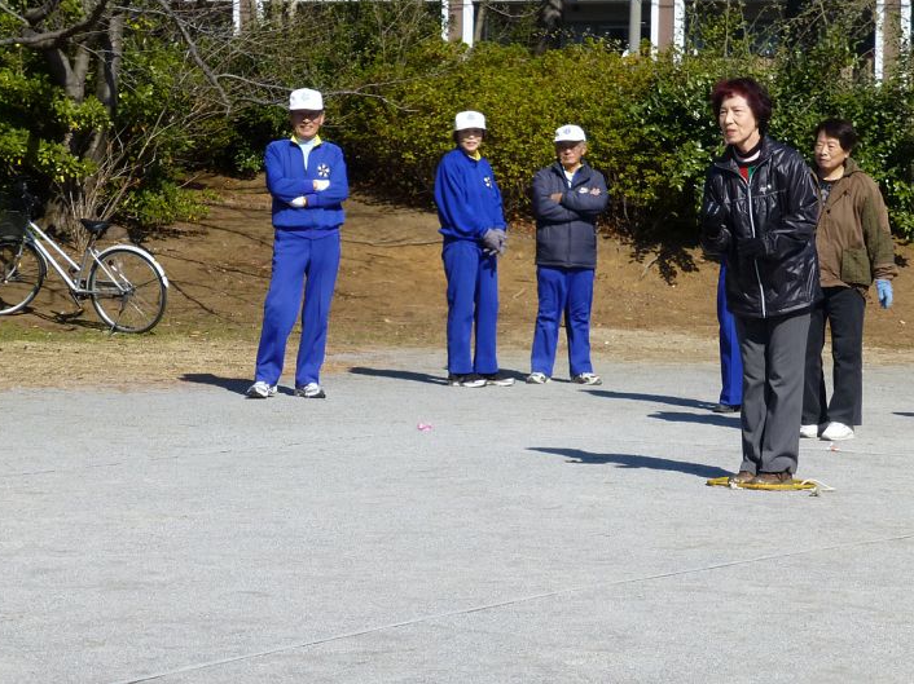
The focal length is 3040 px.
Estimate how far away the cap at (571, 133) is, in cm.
1845.0
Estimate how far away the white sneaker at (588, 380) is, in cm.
1855.0
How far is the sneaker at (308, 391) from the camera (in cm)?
1715.0
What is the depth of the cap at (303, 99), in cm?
1695.0
